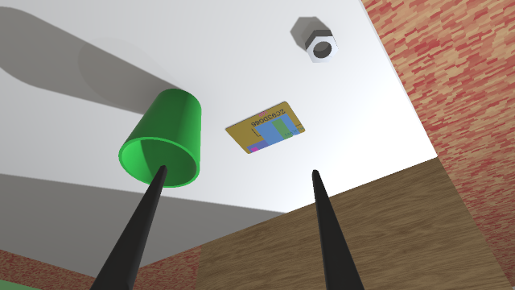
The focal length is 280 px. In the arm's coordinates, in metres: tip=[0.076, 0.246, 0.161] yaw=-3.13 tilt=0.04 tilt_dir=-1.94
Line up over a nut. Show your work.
Nut: pixel (325, 52)
Spot straight below the gripper: (249, 28)
Offset right in the picture ≈ 0.073 m
Offset up in the picture ≈ -0.019 m
Picture right, in the arm's axes = (cos(yaw), sin(yaw)) = (cos(-3.13), sin(-3.13)) = (-1.000, -0.012)
Picture up, in the arm's axes = (-sin(yaw), cos(yaw)) = (0.012, -1.000)
Move = offset right · picture right + offset up · picture up = 0.073 · (-1.000, -0.012) + (-0.019) · (0.012, -1.000) = (-0.073, 0.018) m
Goal = tip + move = (0.076, 0.246) + (-0.073, 0.018) = (0.003, 0.264) m
Distance to move = √((-0.073)² + 0.018²) = 0.075 m
Lined up already (within 0.02 m)? 0.075 ≥ 0.02, so no
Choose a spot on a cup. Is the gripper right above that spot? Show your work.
Cup: pixel (170, 126)
Spot straight below the gripper: (249, 28)
Offset right in the picture ≈ -0.071 m
Offset up in the picture ≈ -0.060 m
Picture right, in the arm's axes = (cos(yaw), sin(yaw)) = (cos(-3.13), sin(-3.13)) = (-1.000, -0.012)
Picture up, in the arm's axes = (-sin(yaw), cos(yaw)) = (0.012, -1.000)
Move = offset right · picture right + offset up · picture up = -0.071 · (-1.000, -0.012) + (-0.060) · (0.012, -1.000) = (0.070, 0.061) m
Goal = tip + move = (0.076, 0.246) + (0.070, 0.061) = (0.146, 0.307) m
Distance to move = √(0.070² + 0.061²) = 0.093 m
Lined up (within 0.02 m)? 0.093 ≥ 0.02, so no
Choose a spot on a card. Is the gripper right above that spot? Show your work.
Card: pixel (266, 128)
Spot straight below the gripper: (249, 28)
Offset right in the picture ≈ 0.021 m
Offset up in the picture ≈ -0.123 m
Picture right, in the arm's axes = (cos(yaw), sin(yaw)) = (cos(-3.13), sin(-3.13)) = (-1.000, -0.012)
Picture up, in the arm's axes = (-sin(yaw), cos(yaw)) = (0.012, -1.000)
Move = offset right · picture right + offset up · picture up = 0.021 · (-1.000, -0.012) + (-0.123) · (0.012, -1.000) = (-0.022, 0.123) m
Goal = tip + move = (0.076, 0.246) + (-0.022, 0.123) = (0.054, 0.369) m
Distance to move = √((-0.022)² + 0.123²) = 0.125 m
Lined up (within 0.02 m)? 0.125 ≥ 0.02, so no
